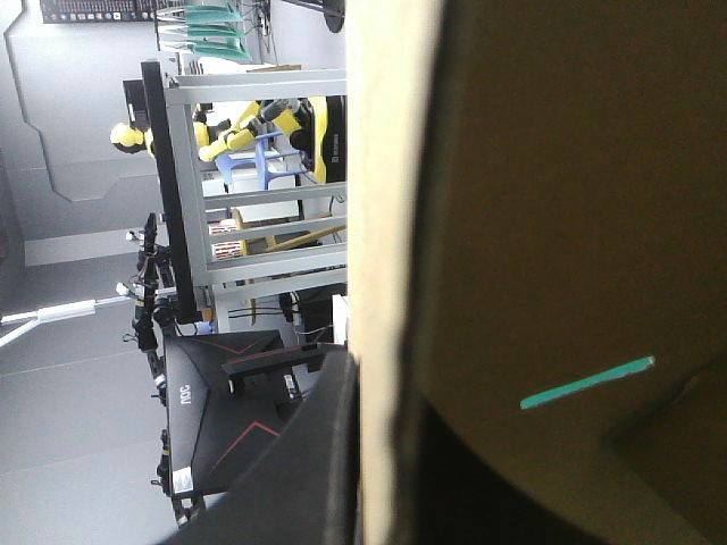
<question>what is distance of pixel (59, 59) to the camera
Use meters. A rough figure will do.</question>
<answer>Maybe 4.49 meters.</answer>
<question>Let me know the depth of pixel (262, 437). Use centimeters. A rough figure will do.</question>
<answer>Close to 196 centimeters.</answer>
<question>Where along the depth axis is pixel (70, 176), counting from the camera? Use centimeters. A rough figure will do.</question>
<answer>470 centimeters or so.</answer>
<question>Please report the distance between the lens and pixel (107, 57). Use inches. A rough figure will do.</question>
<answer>Around 181 inches.</answer>
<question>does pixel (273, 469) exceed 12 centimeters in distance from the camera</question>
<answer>no</answer>
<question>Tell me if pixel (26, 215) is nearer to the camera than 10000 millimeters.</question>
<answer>yes</answer>
